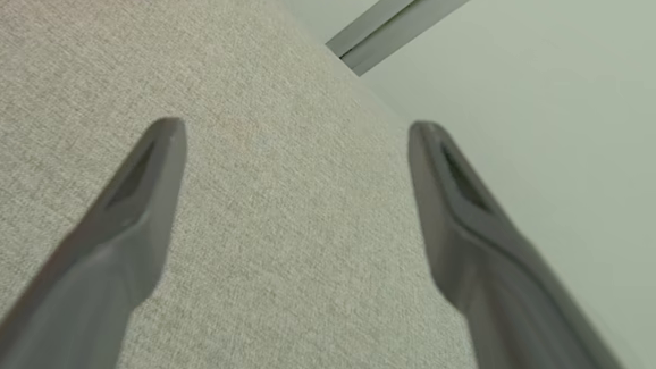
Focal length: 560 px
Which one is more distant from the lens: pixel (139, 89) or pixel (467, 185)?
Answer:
pixel (139, 89)
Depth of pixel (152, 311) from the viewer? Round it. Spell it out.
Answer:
eight inches
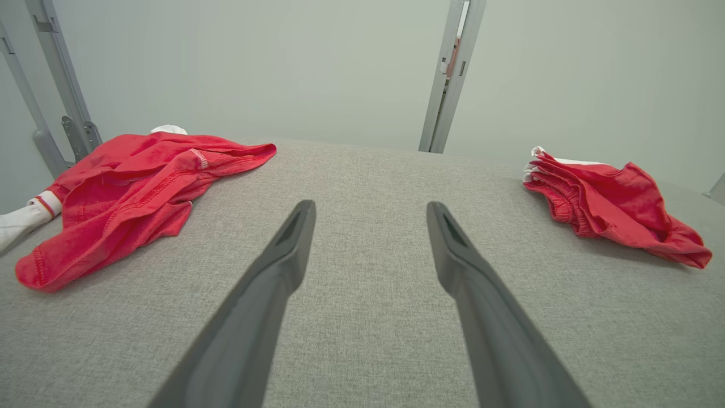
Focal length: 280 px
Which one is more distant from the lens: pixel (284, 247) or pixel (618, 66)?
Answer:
pixel (618, 66)
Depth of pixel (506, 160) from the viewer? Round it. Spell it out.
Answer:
thirty-three inches
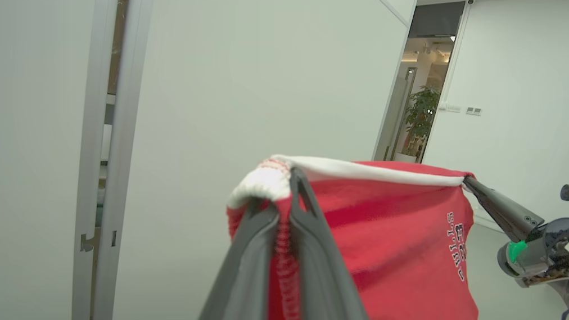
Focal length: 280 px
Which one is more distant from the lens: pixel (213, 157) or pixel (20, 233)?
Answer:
pixel (213, 157)
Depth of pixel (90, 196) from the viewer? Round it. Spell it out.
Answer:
nineteen inches
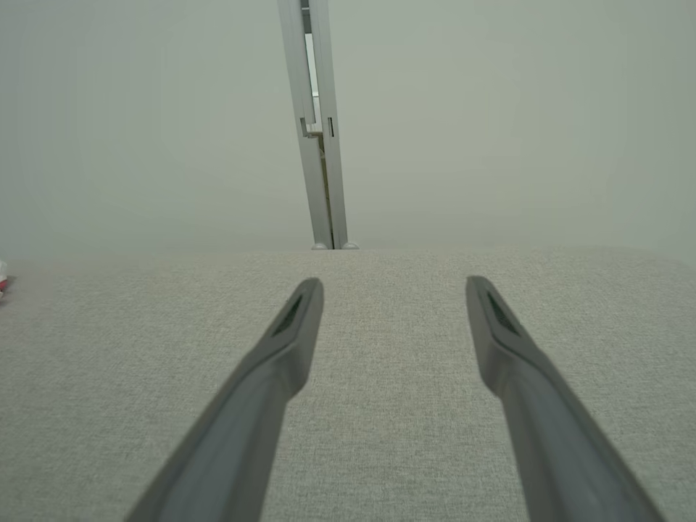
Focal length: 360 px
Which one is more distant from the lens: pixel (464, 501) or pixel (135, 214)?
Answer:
pixel (135, 214)
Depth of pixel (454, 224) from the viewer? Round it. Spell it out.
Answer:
twenty-nine inches
